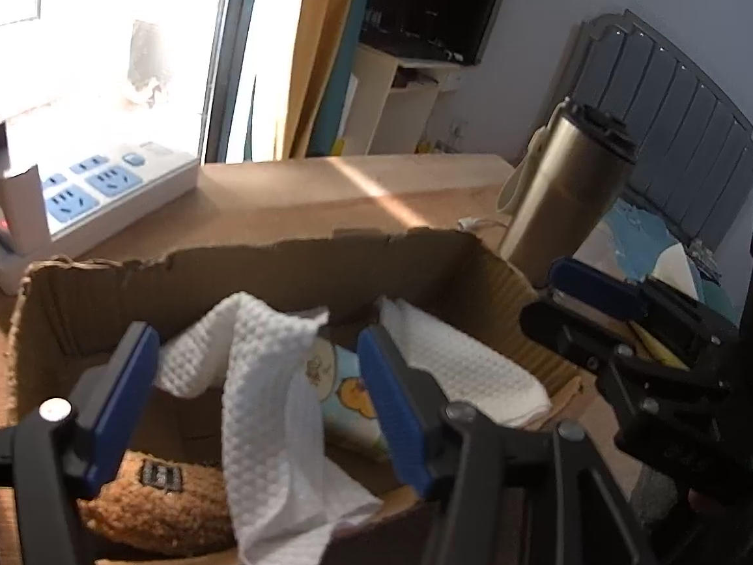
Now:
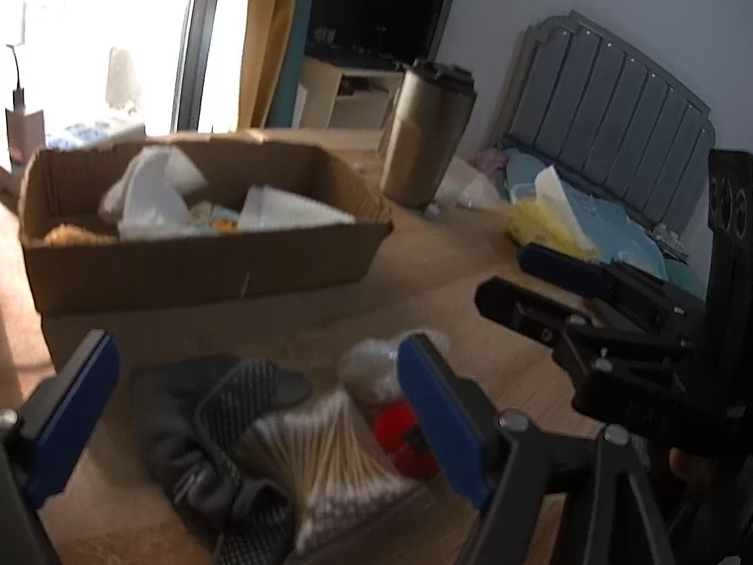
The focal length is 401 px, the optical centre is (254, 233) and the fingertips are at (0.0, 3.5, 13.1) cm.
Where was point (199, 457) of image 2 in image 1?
out of view
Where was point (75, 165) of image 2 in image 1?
[99, 289]
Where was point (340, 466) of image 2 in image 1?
out of view
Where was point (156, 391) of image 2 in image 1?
out of view
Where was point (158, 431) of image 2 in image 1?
out of view
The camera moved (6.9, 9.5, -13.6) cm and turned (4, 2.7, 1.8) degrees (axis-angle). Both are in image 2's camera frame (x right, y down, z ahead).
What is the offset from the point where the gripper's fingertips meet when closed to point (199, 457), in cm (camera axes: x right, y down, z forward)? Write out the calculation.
Same point in image 1: out of view, so can't triangulate
Estimated depth ~ 16.2 cm
Right of the camera ~ -2.5 cm
Down from the camera ~ 10.3 cm
Offset = (right, down, depth) - fingertips = (-2.5, 10.3, 16.2) - (0.0, 3.5, 13.1) = (-2.5, 6.8, 3.1) cm
Between the fingers? no
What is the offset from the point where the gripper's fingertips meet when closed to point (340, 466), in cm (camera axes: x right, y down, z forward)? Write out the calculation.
Same point in image 1: out of view, so can't triangulate
Estimated depth ~ 16.6 cm
Right of the camera ~ 4.2 cm
Down from the camera ~ 11.2 cm
Offset = (right, down, depth) - fingertips = (4.2, 11.2, 16.6) - (0.0, 3.5, 13.1) = (4.2, 7.7, 3.5) cm
Between the fingers? no
